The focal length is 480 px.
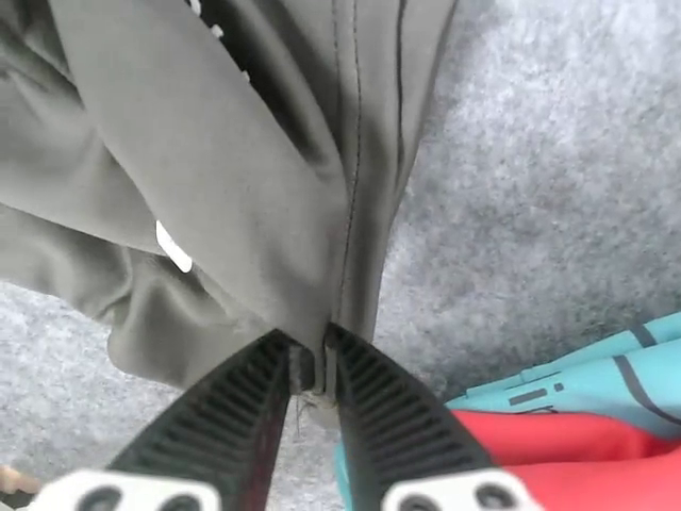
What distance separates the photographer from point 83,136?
0.15 metres

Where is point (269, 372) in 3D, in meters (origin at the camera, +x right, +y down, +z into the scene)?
(-0.018, 0.026, 0.109)

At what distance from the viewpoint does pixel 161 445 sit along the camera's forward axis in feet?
0.27

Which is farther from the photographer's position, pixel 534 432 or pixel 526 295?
pixel 526 295

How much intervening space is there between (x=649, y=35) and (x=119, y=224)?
16.7 centimetres

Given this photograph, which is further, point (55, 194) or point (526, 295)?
point (526, 295)

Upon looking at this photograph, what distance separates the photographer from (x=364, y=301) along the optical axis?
16.0 centimetres

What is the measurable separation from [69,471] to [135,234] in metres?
0.15

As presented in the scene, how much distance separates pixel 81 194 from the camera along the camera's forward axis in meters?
0.15

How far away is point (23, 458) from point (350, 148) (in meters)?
0.22

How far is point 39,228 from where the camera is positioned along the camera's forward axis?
0.16 meters

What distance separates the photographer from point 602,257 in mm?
164

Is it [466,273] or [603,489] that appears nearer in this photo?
[603,489]

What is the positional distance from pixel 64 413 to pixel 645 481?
0.747 ft

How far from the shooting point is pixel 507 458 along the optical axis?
5.86 inches

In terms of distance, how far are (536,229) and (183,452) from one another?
0.419ft

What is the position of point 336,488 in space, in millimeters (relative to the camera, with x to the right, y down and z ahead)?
(-7, 110, 229)

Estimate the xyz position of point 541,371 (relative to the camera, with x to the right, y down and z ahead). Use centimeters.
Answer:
(6.5, 3.9, 16.3)

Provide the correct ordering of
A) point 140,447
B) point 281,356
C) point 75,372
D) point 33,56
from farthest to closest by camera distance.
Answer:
point 75,372, point 33,56, point 281,356, point 140,447

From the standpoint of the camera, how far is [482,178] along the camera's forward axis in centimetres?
15.5

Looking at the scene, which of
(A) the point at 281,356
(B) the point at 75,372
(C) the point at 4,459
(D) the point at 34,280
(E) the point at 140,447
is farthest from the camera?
(C) the point at 4,459

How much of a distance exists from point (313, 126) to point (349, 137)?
0.01 metres

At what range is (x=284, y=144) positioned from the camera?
135 mm
